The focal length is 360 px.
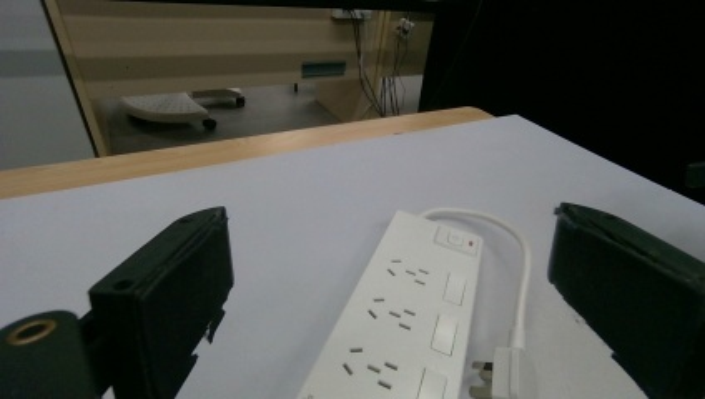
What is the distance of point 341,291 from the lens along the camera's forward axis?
0.293m

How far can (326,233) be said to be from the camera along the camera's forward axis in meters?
0.349

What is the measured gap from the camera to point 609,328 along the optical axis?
2.97 inches

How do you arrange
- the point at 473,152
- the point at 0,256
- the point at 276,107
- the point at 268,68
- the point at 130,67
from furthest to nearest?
the point at 276,107 > the point at 268,68 > the point at 130,67 > the point at 473,152 > the point at 0,256

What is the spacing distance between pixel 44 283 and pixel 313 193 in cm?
23.9

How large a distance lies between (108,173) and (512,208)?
47.0 centimetres

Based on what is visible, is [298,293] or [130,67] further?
[130,67]

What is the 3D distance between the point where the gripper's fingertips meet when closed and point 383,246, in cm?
19.5

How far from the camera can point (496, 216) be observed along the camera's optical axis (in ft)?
1.205

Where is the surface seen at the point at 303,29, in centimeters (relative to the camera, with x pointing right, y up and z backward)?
(-19.4, 67.1, -141.2)

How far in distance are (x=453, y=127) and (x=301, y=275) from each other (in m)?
0.407

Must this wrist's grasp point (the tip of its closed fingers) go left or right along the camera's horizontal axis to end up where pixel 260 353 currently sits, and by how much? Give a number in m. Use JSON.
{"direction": "left", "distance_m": 0.072}

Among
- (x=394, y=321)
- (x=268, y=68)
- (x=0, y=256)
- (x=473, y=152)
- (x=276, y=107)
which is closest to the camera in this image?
(x=394, y=321)

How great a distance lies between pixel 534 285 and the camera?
324mm

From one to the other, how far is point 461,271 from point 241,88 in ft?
7.147

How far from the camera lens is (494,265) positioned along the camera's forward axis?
1.114ft

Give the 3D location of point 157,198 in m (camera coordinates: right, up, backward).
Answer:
(-0.196, 0.001, -0.360)

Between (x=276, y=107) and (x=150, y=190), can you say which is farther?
(x=276, y=107)

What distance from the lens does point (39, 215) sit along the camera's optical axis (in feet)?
1.060

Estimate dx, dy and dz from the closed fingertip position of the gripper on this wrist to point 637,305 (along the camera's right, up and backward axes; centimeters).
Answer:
(4.5, -1.3, 4.5)

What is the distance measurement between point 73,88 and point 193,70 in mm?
371

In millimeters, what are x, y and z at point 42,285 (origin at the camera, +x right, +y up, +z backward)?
(-229, -63, -264)

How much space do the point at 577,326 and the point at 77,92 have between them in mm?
1425

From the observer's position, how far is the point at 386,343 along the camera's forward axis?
0.232 m

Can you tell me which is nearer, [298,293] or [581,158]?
[298,293]

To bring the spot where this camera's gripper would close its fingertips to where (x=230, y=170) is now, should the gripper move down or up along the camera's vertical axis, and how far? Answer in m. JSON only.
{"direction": "up", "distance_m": 0.042}

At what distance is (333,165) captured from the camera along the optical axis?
0.454 meters
